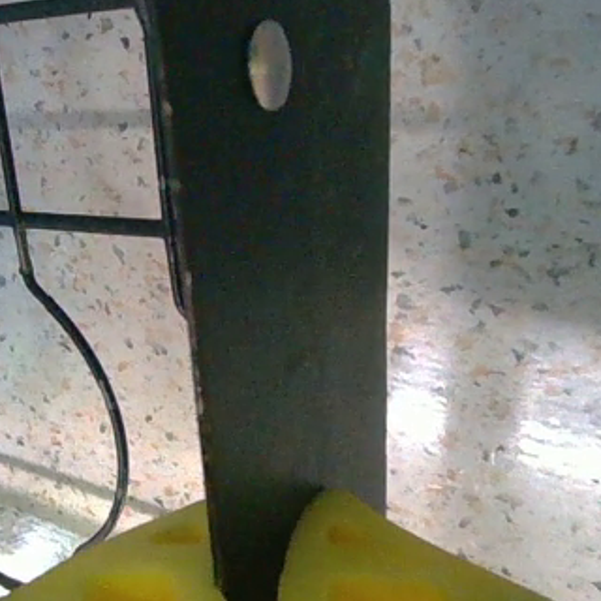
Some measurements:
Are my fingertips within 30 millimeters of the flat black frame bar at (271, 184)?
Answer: no
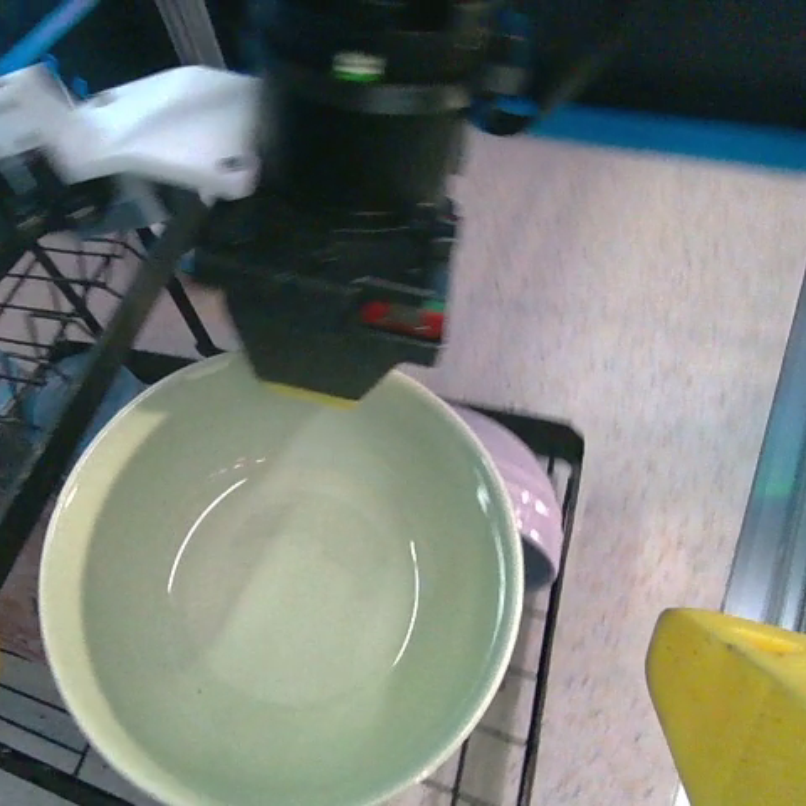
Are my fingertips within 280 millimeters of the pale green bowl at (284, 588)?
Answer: yes
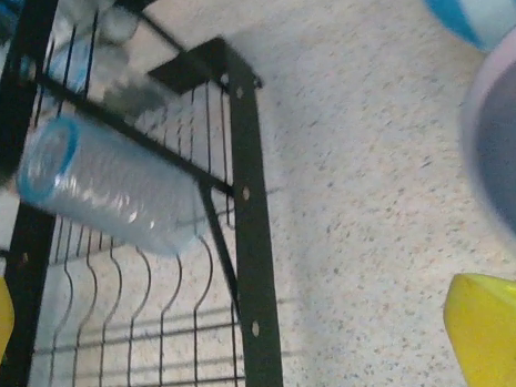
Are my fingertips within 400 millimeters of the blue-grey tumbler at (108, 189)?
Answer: yes
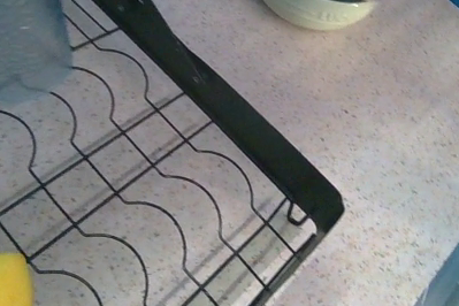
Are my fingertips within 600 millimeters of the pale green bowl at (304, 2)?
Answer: yes
